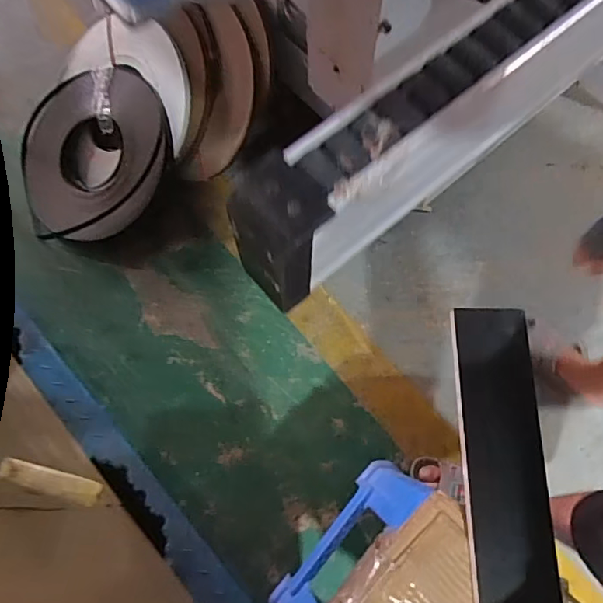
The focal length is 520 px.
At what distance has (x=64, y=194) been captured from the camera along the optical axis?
46.72 inches

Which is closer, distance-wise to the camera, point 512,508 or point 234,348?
point 512,508

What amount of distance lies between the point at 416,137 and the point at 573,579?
1.027m

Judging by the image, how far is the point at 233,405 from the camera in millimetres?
1079

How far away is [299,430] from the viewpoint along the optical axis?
106.7 centimetres

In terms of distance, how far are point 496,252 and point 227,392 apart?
687mm

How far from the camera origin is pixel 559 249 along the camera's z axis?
47.20 inches

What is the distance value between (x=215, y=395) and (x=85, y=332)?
0.317 m

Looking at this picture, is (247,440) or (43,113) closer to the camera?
(247,440)

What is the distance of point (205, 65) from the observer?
1.071 m

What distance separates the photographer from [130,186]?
114.7 centimetres

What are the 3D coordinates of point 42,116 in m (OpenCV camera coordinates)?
(-0.611, -0.435, 1.228)

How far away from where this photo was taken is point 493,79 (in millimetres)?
274

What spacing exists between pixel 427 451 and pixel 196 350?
52.1 cm

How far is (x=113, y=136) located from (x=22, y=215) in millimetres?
344

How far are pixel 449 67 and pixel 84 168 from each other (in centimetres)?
110.3

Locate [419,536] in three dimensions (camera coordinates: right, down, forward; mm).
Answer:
(132, 263, 582)

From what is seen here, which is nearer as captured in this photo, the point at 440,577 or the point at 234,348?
the point at 440,577

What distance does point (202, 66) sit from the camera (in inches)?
42.14

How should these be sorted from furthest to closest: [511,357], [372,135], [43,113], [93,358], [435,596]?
[43,113], [93,358], [511,357], [435,596], [372,135]

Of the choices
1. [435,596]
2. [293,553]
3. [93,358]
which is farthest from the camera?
[93,358]

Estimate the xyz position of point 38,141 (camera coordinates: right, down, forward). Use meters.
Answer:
(-0.619, -0.376, 1.225)

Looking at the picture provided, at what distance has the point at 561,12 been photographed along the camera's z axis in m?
0.281
